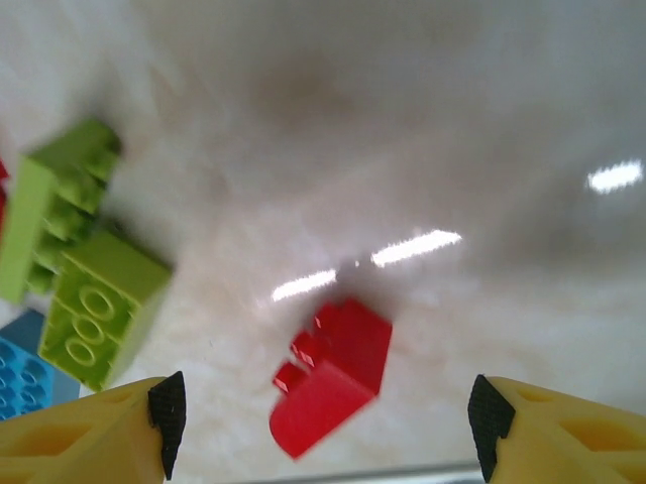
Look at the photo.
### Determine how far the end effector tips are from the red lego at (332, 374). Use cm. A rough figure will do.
2

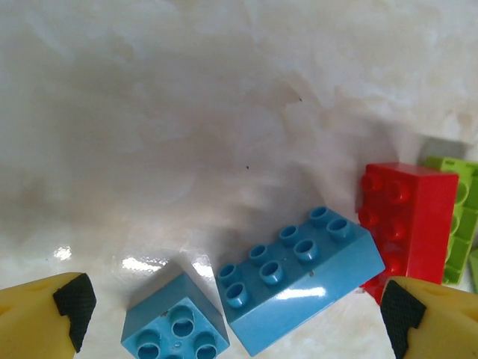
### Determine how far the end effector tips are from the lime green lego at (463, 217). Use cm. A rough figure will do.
13

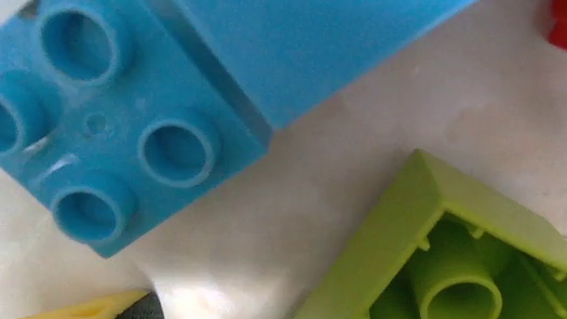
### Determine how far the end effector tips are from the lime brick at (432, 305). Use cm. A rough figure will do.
3

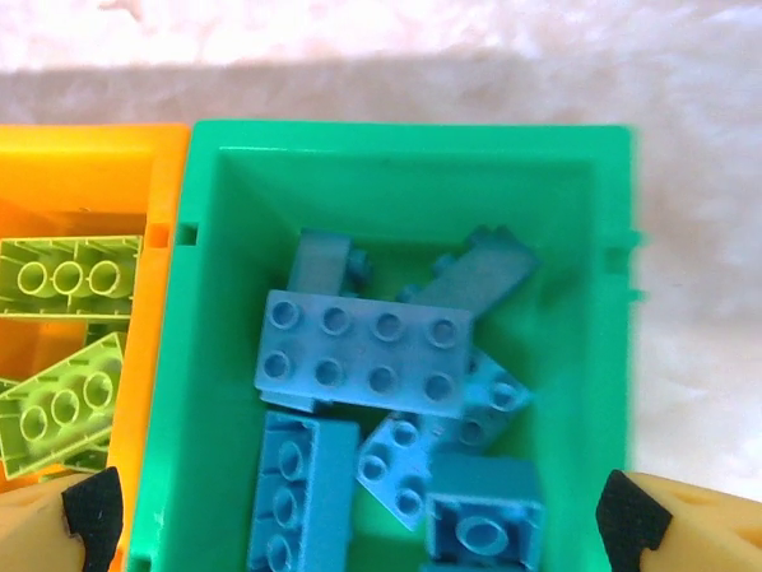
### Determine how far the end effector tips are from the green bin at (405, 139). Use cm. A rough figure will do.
9

